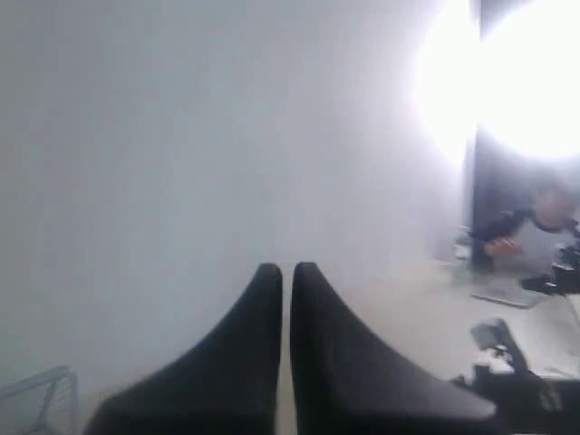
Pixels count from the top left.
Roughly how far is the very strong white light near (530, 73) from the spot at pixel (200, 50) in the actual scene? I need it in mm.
1491
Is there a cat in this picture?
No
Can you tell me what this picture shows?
A hazy, blurry view past two dark gripper fingers toward a pale surface with some dark objects on the right, a plain light wall, and a bright glare in the upper right.
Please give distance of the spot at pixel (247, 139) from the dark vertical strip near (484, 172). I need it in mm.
1332
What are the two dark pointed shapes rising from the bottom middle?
Gripper fingers
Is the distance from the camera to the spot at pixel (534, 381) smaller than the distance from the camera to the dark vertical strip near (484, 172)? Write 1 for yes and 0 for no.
1
